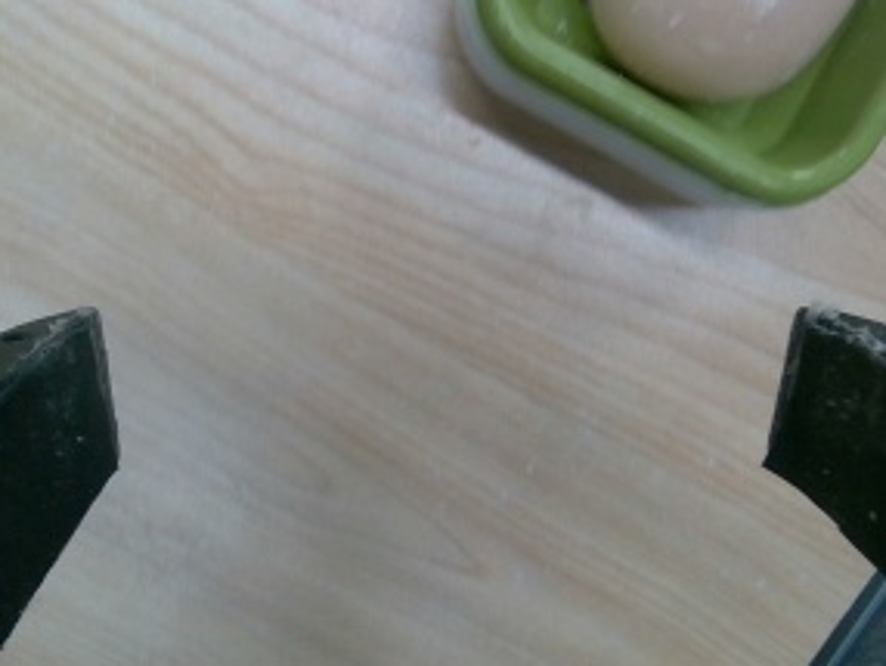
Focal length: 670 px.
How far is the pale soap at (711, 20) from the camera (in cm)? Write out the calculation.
Real size ≈ 4.9 cm
Opposite edges: (596, 20), (841, 20)
Size in the image = 841 - 596 = 245 px
Distance from the camera = focal length × real size / size in the image = 670 × 4.9 / 245 = 13.4 cm
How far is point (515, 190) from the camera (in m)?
0.17
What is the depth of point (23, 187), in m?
0.17
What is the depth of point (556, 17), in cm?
15.9
